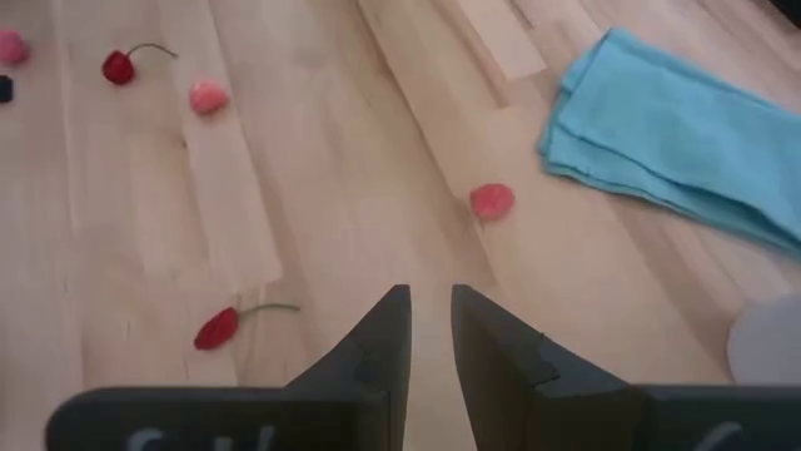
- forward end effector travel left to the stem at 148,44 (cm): 31.2
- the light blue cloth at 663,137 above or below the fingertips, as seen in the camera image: above
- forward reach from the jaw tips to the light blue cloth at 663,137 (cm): 23.5
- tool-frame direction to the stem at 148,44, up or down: up
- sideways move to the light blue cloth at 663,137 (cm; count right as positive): 20.5
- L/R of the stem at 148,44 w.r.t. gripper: left
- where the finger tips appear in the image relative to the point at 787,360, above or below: above
